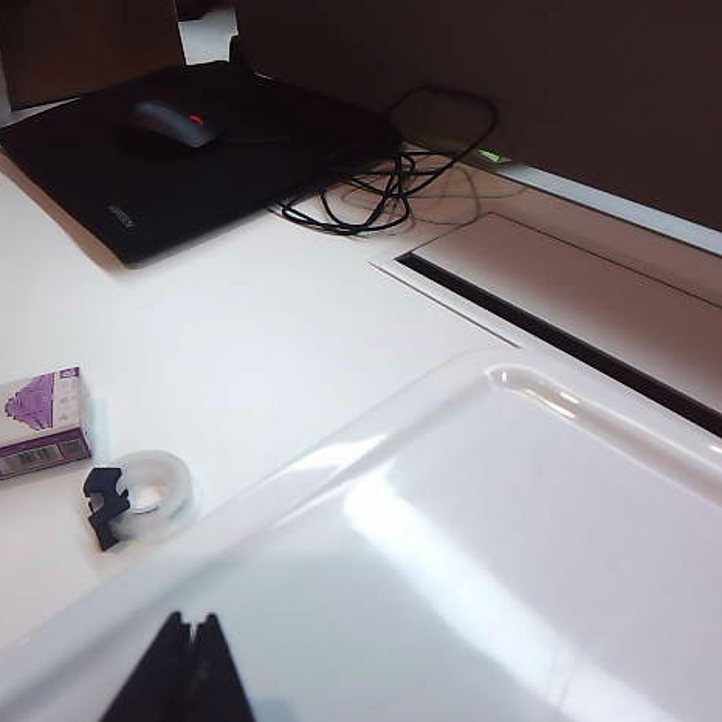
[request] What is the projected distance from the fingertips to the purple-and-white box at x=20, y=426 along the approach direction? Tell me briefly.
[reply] 0.231 m forward.
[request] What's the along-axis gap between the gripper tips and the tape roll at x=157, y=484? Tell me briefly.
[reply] That'd be 0.197 m.
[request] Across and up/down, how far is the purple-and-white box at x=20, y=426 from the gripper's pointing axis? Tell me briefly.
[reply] Shift 0.120 m left and 0.134 m down.
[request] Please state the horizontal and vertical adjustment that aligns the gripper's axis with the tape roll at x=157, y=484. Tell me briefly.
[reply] Shift 0.045 m left and 0.143 m down.
